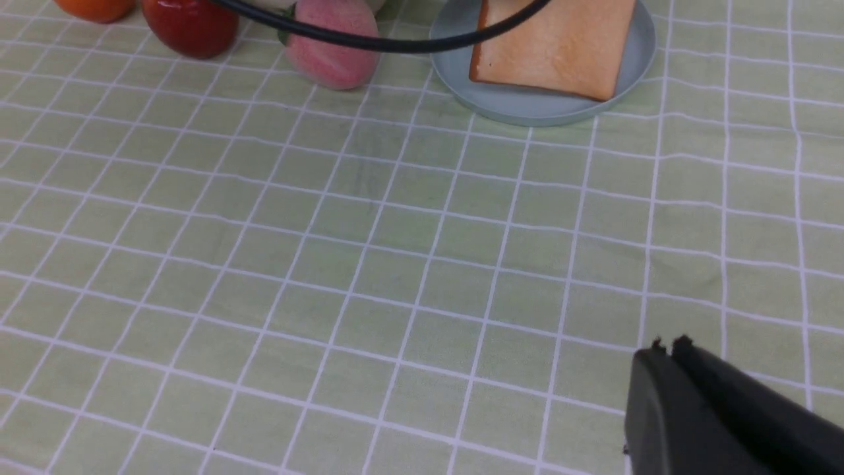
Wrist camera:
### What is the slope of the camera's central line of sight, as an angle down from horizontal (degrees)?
56

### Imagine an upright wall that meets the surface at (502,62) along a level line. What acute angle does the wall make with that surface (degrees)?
60

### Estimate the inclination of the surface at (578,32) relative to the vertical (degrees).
88

